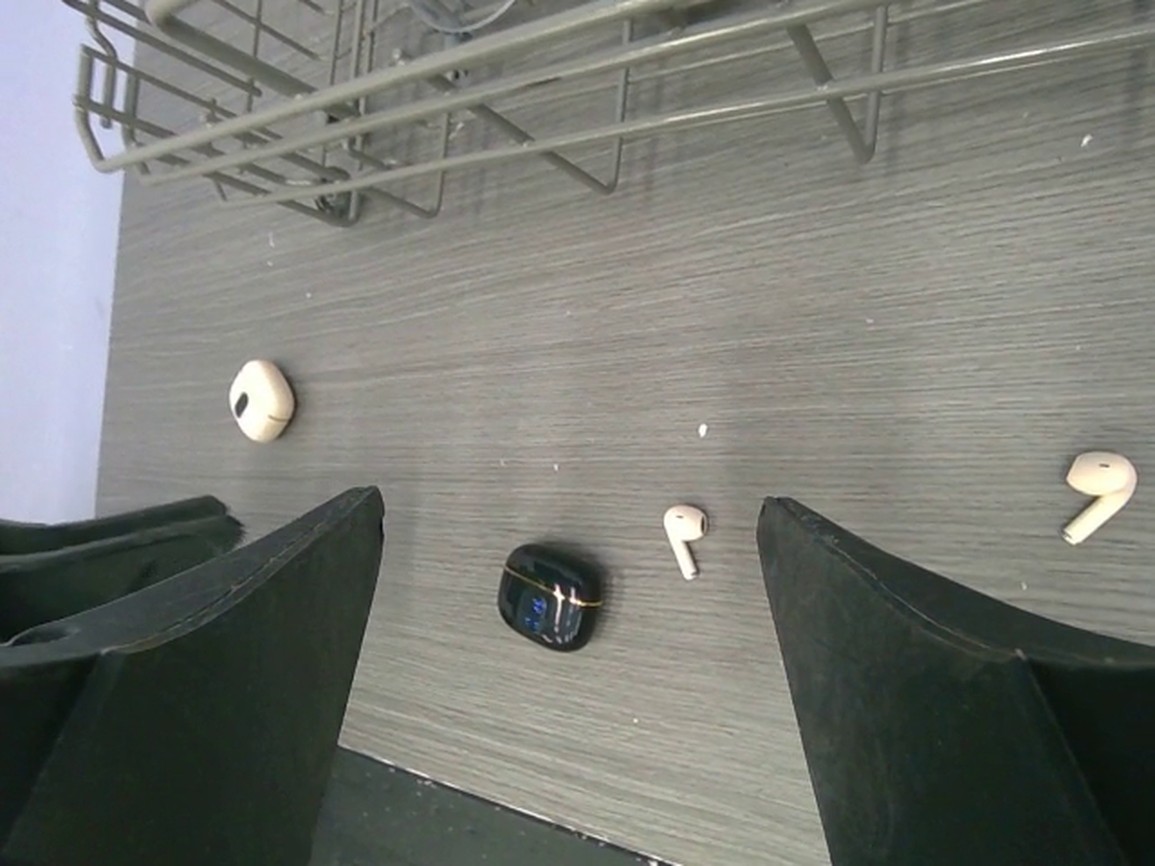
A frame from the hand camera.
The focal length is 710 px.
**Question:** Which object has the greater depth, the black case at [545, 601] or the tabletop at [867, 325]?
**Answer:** the black case

